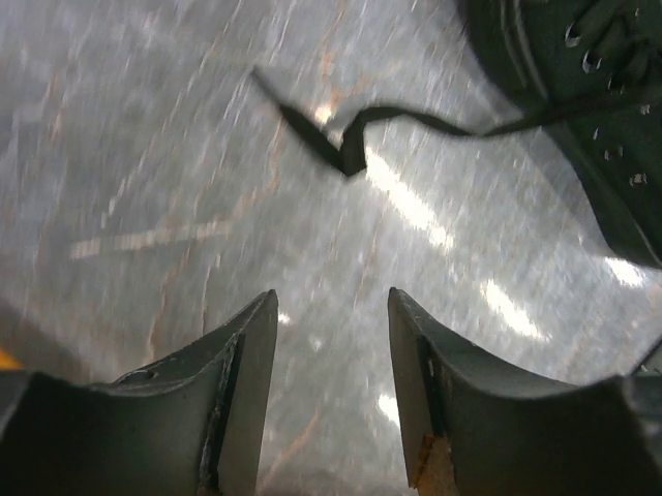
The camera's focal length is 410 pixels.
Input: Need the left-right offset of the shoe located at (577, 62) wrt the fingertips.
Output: Right 11.1 centimeters.
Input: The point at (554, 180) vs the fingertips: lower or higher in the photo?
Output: Higher.
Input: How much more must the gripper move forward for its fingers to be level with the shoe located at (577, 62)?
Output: 10.0 centimeters.
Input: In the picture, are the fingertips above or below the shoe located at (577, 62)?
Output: Below.
